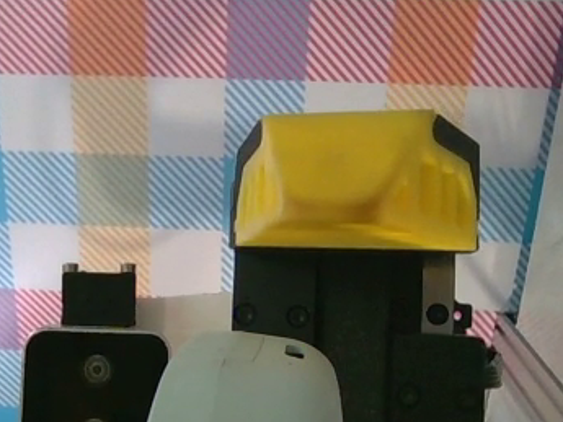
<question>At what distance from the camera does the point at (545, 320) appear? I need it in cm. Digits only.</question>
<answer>66.2</answer>
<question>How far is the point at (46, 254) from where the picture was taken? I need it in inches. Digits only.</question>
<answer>30.1</answer>
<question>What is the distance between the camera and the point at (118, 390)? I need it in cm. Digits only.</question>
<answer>17.3</answer>
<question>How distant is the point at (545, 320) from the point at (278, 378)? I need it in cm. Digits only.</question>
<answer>64.3</answer>
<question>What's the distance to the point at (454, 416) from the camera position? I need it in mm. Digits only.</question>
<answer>167</answer>
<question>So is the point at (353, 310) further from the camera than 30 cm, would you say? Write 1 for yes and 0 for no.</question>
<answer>0</answer>
